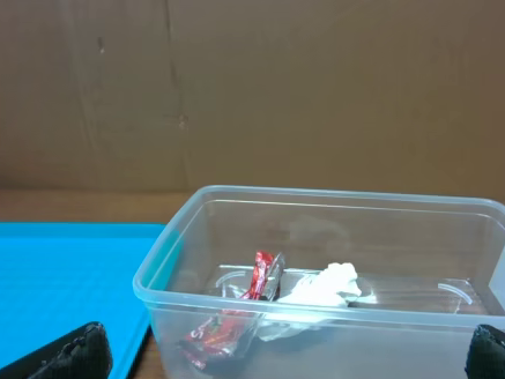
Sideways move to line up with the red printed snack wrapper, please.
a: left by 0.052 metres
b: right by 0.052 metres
a: left by 0.052 metres
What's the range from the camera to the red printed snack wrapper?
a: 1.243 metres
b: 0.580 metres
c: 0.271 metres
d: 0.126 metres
c: 0.271 metres
